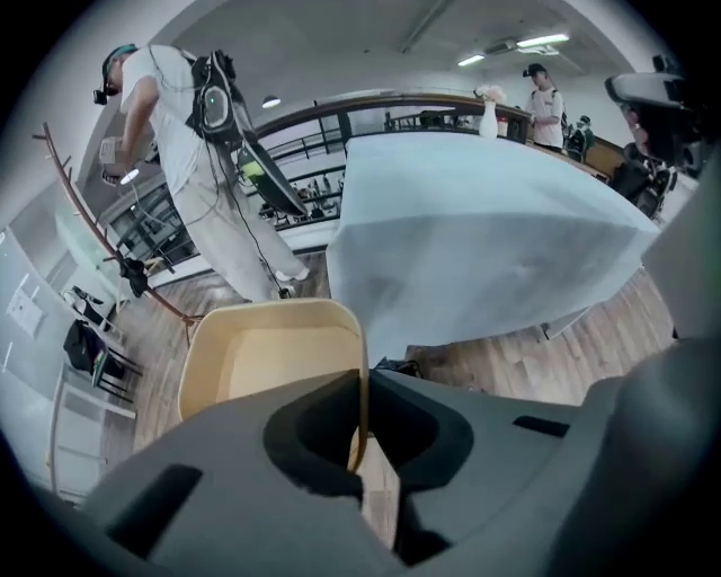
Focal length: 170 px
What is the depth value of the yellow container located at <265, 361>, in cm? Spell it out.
Fourteen centimetres.

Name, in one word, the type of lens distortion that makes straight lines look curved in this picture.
Fisheye

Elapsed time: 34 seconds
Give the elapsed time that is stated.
34 seconds

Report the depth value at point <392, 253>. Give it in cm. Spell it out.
Twelve centimetres.

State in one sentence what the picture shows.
A wide-angle view from a gripper shows it holding a pale yellow container in a room with a cloth-covered table and people nearby.

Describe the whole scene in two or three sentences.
A gripper holds the edge of a pale yellow container in a room with a wood-look floor and a table covered by a light cloth. On the left, a person in a white T-shirt wearing a backpack and head-mounted gear stands near a wooden coat stand. Another person in a cap stands in the background near a white vase of flowers.

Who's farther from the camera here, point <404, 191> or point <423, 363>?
Point <423, 363>.

